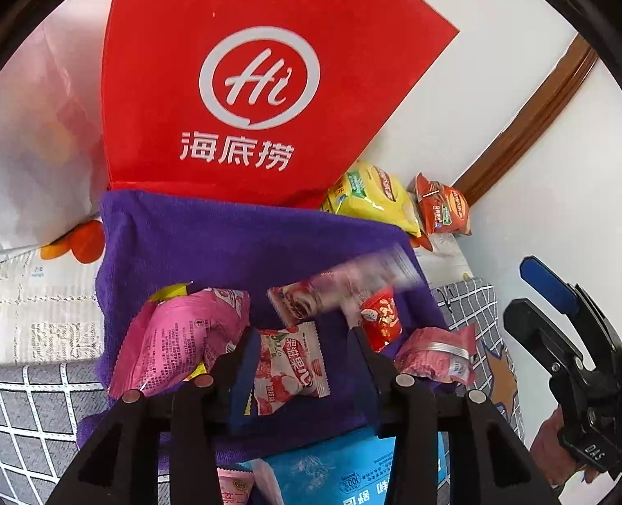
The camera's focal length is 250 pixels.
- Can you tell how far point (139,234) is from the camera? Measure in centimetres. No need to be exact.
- 18 cm.
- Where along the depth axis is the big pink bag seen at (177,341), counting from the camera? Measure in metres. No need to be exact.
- 0.12 m.
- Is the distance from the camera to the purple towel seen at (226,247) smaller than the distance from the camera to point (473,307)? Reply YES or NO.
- YES.
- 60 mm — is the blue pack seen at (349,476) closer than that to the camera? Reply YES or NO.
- NO.
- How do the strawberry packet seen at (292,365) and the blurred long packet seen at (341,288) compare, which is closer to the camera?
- The strawberry packet.
